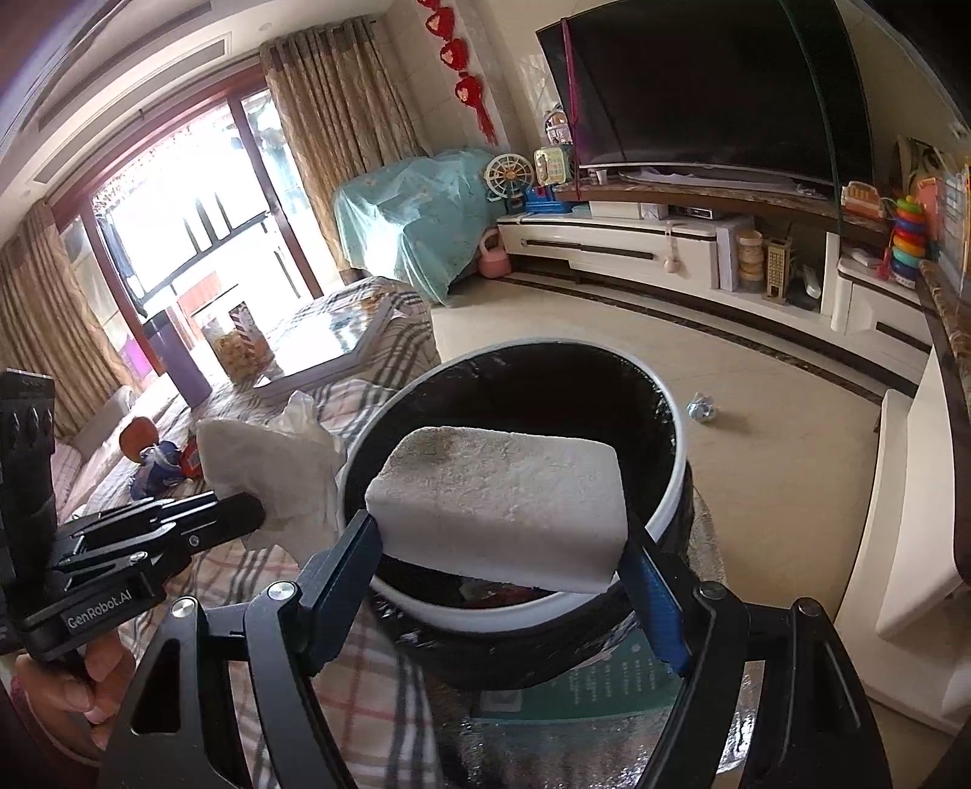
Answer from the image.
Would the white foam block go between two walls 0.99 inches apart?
Nope.
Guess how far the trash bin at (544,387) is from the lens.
10.9 inches.
